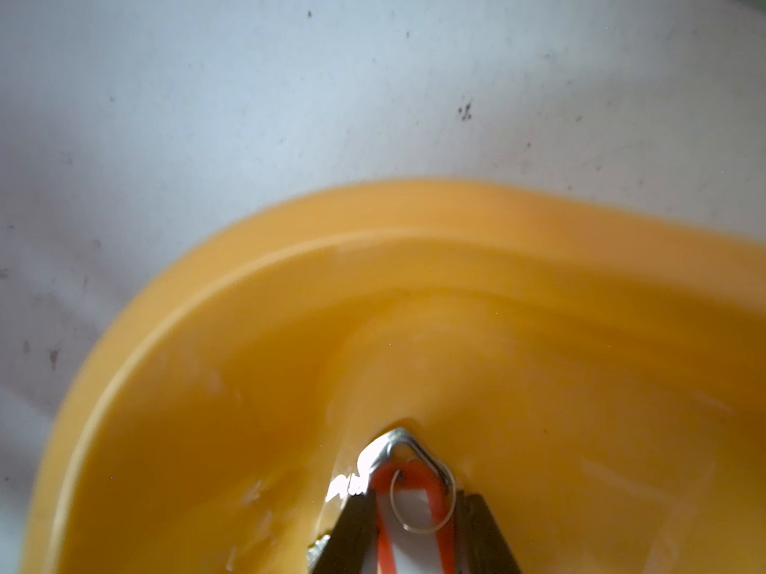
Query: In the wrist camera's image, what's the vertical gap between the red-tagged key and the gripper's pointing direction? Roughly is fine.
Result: Down 3 mm
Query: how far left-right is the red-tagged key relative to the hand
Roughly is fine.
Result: Left 2 mm
